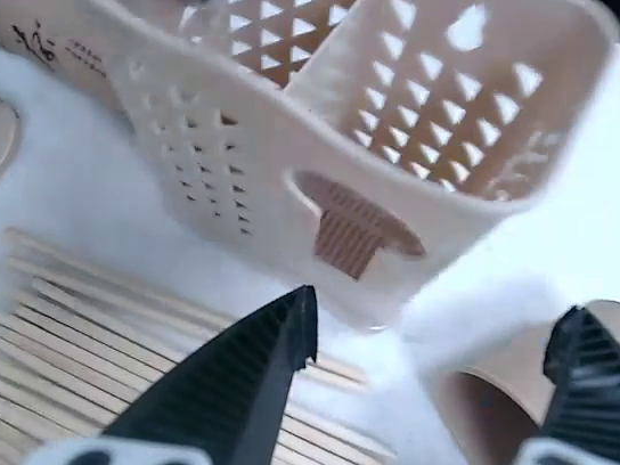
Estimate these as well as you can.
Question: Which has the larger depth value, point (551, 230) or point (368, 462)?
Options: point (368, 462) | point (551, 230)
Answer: point (551, 230)

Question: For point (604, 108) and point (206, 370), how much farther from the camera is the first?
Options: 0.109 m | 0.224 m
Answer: 0.224 m

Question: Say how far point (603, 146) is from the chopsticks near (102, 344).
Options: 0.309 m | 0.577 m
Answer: 0.309 m

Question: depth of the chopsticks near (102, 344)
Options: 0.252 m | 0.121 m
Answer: 0.252 m

